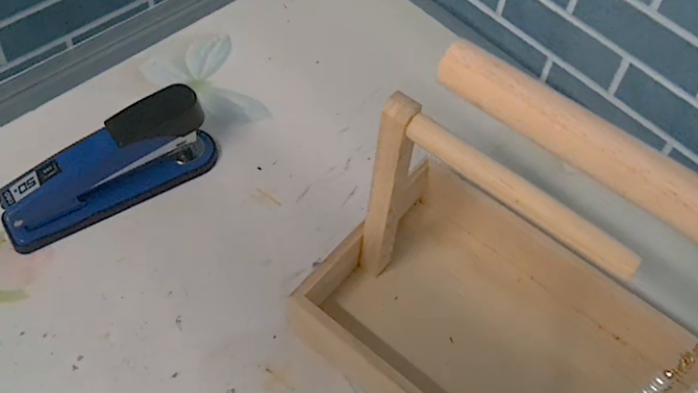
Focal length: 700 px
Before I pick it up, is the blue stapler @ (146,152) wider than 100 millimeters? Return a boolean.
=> False
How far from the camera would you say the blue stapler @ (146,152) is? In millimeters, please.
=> 492 millimeters.
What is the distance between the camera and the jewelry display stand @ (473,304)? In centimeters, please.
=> 48.6 centimeters.
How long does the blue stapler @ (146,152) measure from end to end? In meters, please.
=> 0.143 meters.
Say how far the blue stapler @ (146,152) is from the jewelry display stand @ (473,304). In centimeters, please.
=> 24.8 centimeters.
